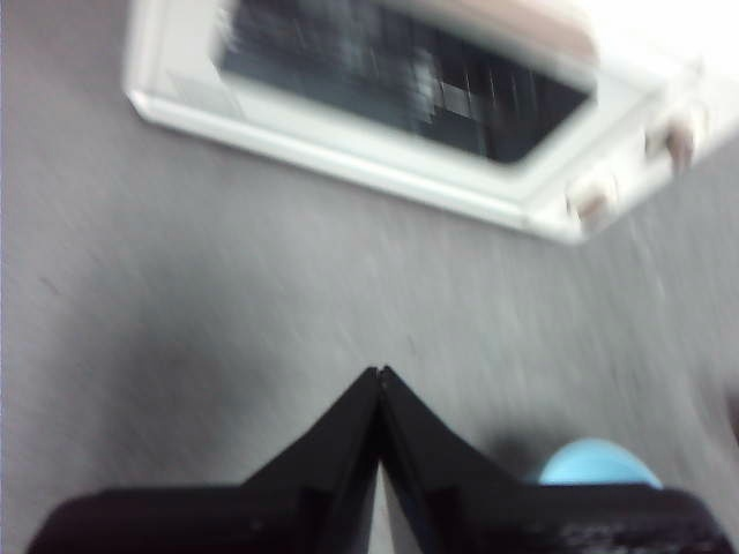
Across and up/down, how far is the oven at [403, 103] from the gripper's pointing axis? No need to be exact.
right 1 centimeter, up 6 centimeters
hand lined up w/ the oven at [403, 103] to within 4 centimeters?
no
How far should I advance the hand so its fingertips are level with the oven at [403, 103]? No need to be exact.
24 centimeters
